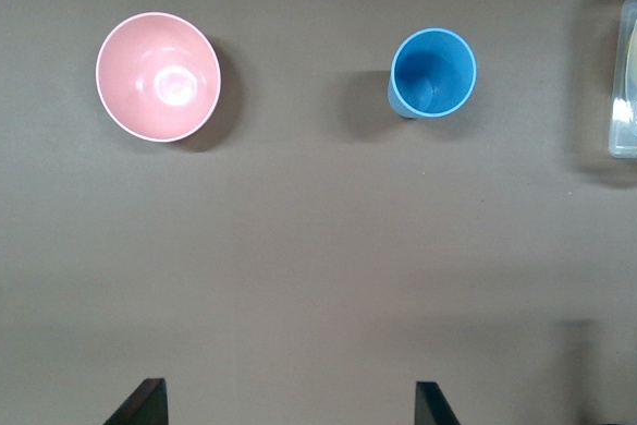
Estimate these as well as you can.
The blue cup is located 41.8 centimeters from the end effector's fingertips.
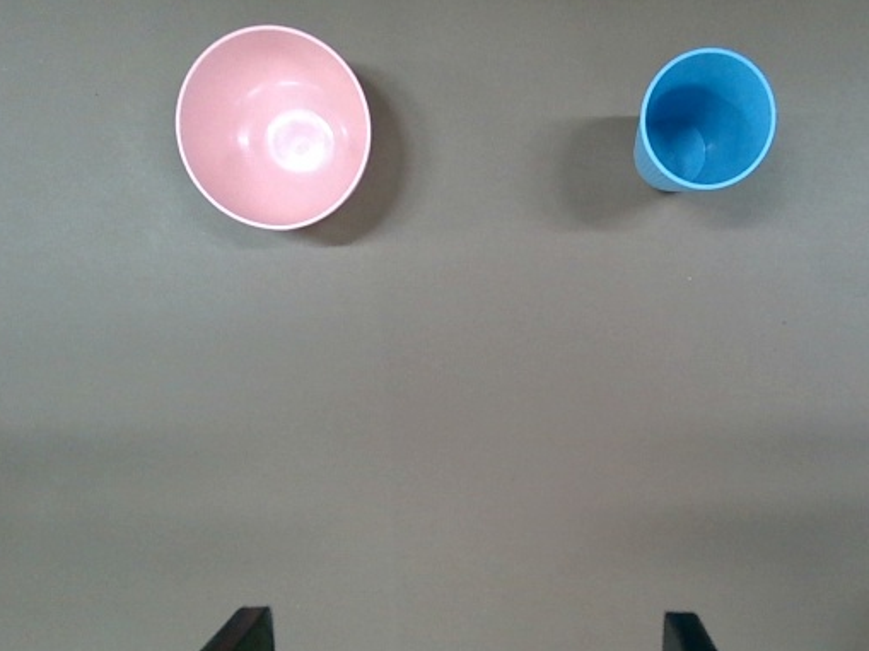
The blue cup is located 43.4 centimeters from the end effector's fingertips.
